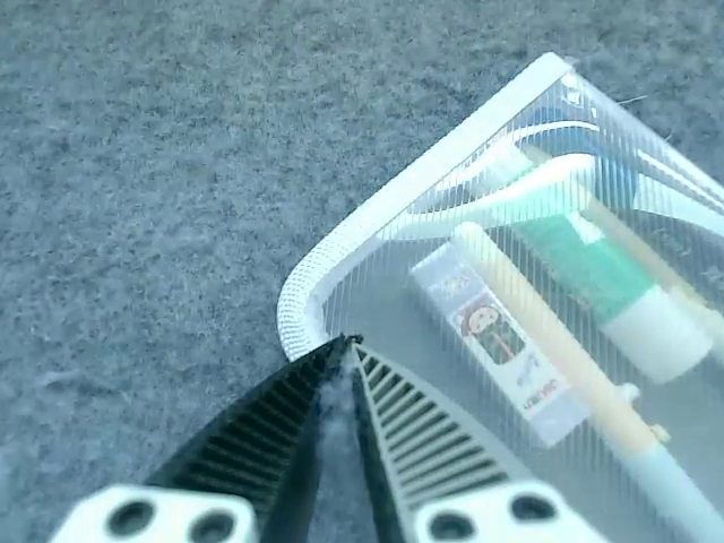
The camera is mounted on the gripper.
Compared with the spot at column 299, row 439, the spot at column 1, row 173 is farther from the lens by nine centimetres.
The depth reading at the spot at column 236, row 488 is eight centimetres.
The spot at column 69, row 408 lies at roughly sixteen centimetres from the camera.
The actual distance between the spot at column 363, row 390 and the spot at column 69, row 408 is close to ten centimetres.
